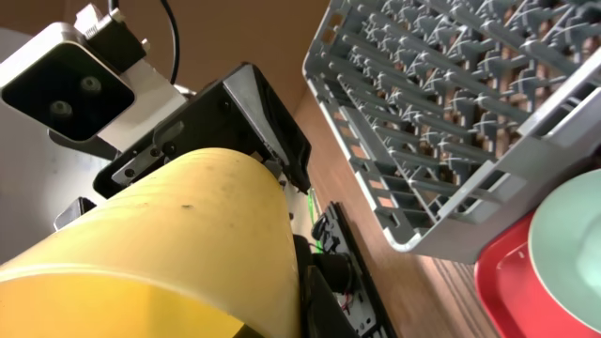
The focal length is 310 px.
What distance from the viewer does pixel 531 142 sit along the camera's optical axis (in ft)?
0.762

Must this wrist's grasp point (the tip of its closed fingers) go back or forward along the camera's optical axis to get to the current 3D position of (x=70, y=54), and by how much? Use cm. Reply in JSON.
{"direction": "forward", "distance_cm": 3.9}

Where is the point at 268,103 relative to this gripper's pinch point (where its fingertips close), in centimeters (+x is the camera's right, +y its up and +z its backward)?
(-1.5, 6.8, -6.1)

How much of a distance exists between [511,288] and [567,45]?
0.244m

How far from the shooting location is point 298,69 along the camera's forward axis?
82.7 centimetres

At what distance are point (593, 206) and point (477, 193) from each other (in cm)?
8.5

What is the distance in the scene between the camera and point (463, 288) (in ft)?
1.147

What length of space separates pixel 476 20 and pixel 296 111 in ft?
1.970

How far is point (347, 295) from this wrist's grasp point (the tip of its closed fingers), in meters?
0.444

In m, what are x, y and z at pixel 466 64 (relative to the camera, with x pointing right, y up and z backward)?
(0.216, 0.133, -0.387)

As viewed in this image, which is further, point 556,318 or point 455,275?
point 455,275

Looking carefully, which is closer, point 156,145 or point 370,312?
point 156,145

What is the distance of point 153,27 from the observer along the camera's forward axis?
2.228 ft

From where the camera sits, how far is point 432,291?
1.266 ft

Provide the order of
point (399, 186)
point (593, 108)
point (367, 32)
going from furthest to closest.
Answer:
point (367, 32) → point (399, 186) → point (593, 108)

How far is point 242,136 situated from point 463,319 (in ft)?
1.093

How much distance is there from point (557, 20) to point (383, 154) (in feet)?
0.796

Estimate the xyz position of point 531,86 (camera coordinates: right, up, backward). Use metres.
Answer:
(0.233, 0.082, -0.301)

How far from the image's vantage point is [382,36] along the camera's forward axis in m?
0.537

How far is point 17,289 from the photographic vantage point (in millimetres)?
74

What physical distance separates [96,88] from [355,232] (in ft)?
1.576

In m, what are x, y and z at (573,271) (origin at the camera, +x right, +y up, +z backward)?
(0.231, -0.087, -0.254)

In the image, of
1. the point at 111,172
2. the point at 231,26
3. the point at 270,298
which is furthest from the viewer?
the point at 231,26

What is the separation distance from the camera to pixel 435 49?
44.9 centimetres

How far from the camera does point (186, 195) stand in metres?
0.080

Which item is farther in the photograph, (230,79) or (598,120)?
(598,120)

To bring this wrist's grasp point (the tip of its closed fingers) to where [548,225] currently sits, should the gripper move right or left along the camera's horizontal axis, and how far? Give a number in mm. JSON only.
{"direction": "right", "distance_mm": 213}
